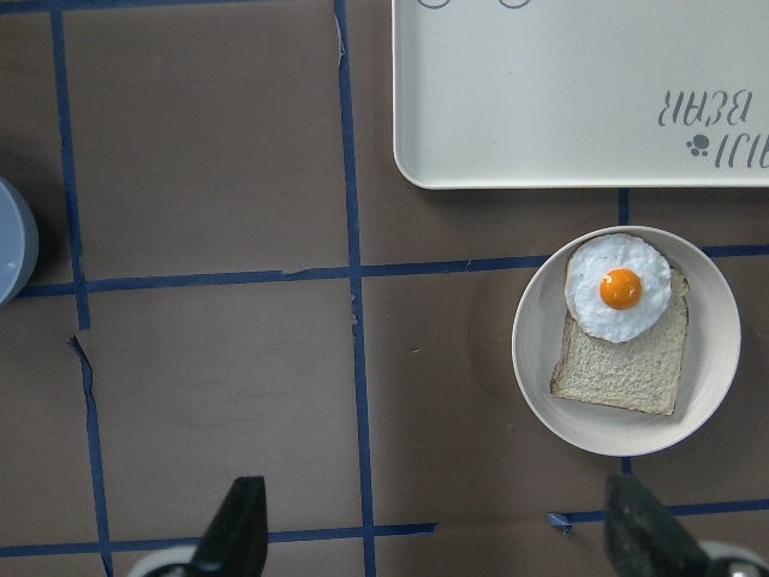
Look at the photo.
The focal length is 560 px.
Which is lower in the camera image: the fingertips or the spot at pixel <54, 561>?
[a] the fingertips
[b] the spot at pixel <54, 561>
[b]
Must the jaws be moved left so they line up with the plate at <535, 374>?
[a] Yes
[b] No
[b]
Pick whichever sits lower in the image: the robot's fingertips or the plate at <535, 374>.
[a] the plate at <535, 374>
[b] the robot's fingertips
[b]
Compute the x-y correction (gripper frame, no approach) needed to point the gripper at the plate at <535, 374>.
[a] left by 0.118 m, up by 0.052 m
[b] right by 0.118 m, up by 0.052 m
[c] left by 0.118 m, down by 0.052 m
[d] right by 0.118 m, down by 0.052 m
[d]
